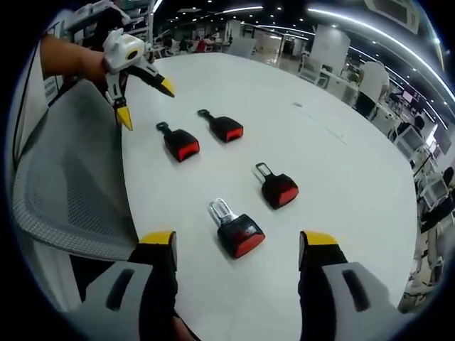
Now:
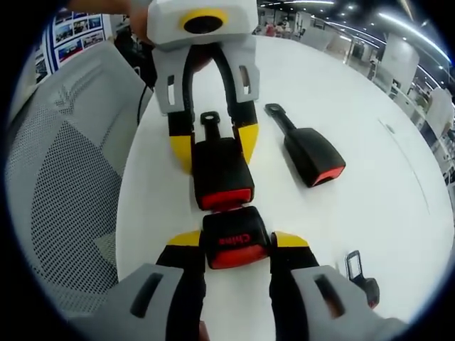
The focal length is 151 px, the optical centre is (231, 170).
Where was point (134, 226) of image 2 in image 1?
[137, 181]
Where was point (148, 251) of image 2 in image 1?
[148, 189]
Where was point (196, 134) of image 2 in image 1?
[161, 133]
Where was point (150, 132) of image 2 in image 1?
[131, 138]
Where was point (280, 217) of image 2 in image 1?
[212, 158]
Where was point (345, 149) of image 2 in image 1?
[251, 123]
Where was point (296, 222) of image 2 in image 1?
[221, 158]
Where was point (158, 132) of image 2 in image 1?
[137, 137]
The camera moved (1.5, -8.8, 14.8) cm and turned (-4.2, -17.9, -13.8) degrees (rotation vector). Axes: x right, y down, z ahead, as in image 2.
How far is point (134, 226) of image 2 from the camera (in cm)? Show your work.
Match in image 1: (137, 181)
Lens distortion: too large to triangulate
Estimated depth ≈ 12.6 cm
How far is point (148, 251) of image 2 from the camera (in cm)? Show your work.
Match in image 1: (148, 189)
Lens distortion: too large to triangulate
Estimated depth ≈ 11.3 cm
